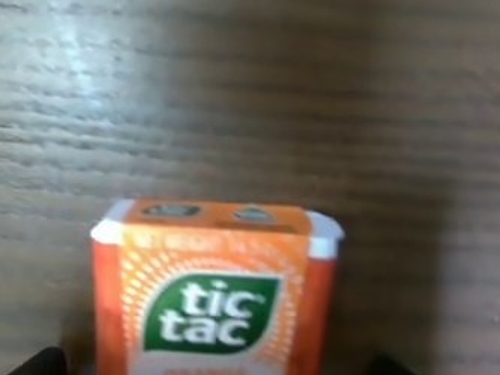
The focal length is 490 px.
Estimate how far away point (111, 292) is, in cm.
7.5
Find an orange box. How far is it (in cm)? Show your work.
Pixel: (213, 269)
Endpoints: (97, 336), (322, 336)
Size in pixels = 322 - 97 = 225 px
Real size ≈ 3.5 cm
Distance from the camera = focal length × real size / size in pixels = 490 × 3.5 / 225 = 7.6 cm
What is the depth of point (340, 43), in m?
0.080
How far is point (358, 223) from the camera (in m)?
0.088
